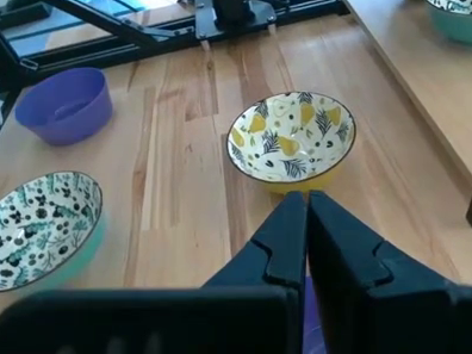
(1) Measure the width of the yellow patterned bowl seen at <292, 134> from the image.
1. 10.4 centimeters
2. 22.6 centimeters
Solution: 1.
(2) In this picture, how far from the camera is the purple mini bowl seen at <56, 109>?
1. 109.6 centimeters
2. 53.4 centimeters
3. 26.0 centimeters
4. 12.7 centimeters
Solution: 2.
(3) Work out how far the yellow patterned bowl seen at <292, 134> is from the camera's viewpoint.
1. 22.8 centimeters
2. 41.0 centimeters
Solution: 2.
